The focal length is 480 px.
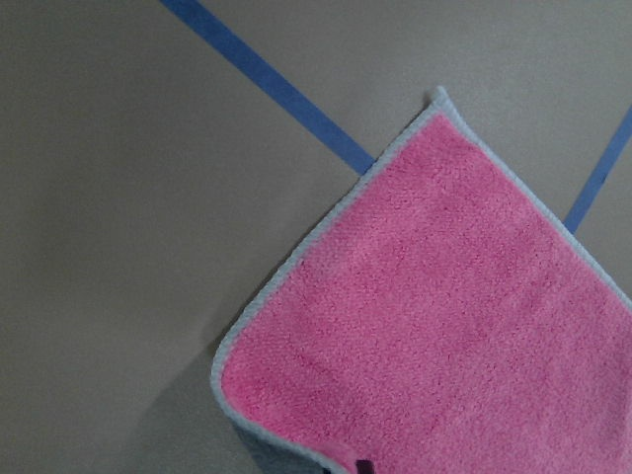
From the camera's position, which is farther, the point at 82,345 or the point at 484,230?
the point at 484,230

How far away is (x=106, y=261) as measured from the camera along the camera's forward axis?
184 mm

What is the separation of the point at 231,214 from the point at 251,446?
3.88 inches

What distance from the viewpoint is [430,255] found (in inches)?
8.97

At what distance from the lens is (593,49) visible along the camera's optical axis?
25.6cm

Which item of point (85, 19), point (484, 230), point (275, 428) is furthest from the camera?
point (484, 230)

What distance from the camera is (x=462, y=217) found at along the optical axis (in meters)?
0.233

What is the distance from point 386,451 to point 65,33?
21.6 cm

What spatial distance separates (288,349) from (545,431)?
15.0 centimetres

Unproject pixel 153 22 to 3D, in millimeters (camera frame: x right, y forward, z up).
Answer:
(-78, 183, 82)

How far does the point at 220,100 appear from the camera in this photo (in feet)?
0.638

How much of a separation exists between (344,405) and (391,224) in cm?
8.3

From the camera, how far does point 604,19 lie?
0.842ft

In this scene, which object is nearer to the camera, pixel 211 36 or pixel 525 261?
pixel 211 36

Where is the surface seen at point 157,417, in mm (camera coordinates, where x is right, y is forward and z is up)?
(-81, 195, -73)

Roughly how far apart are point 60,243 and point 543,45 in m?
0.237

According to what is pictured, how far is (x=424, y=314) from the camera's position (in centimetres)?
22.8

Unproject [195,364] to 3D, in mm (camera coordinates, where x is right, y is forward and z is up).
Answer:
(-67, 198, -52)

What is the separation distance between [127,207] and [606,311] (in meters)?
0.248

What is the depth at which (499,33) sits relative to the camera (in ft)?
0.774

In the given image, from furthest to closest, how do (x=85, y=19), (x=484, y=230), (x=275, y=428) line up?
(x=484, y=230), (x=275, y=428), (x=85, y=19)

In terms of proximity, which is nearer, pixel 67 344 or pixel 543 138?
pixel 67 344

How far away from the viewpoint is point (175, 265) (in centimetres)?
19.3
